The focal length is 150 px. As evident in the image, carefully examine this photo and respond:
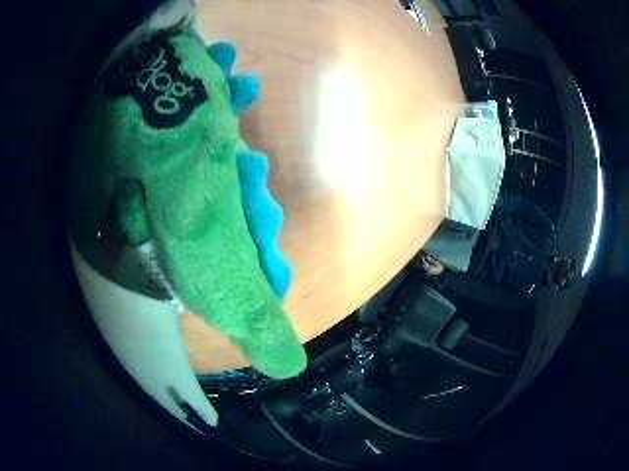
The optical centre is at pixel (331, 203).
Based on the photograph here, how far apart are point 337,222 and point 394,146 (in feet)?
0.412

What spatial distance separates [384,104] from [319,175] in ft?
0.398

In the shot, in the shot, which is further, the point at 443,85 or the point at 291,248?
the point at 443,85

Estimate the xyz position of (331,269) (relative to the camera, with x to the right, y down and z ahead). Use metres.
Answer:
(-0.001, 0.084, 0.165)

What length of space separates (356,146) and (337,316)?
0.260 m

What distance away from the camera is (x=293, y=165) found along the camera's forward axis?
11.0 centimetres

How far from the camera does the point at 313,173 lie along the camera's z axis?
0.400 ft

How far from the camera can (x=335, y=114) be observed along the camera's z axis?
0.118 meters

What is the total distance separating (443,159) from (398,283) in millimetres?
1056

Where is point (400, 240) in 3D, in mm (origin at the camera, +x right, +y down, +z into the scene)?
(129, 77, 258)

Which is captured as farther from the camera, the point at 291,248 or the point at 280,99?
the point at 291,248

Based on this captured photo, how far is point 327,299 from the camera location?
6.94 inches

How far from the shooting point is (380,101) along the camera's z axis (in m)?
0.146

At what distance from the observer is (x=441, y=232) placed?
24.47 inches

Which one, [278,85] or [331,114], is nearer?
[278,85]

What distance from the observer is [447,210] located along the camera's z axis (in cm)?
46.7

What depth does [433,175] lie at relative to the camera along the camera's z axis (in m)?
0.298

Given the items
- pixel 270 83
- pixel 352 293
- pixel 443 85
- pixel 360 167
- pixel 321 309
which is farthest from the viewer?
pixel 443 85

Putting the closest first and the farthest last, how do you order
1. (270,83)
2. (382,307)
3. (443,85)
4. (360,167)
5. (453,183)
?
(270,83)
(360,167)
(443,85)
(453,183)
(382,307)

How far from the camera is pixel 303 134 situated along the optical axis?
0.108 metres

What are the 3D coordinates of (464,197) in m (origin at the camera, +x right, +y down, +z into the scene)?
(0.421, -0.009, 0.363)

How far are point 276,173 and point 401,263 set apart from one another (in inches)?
12.99
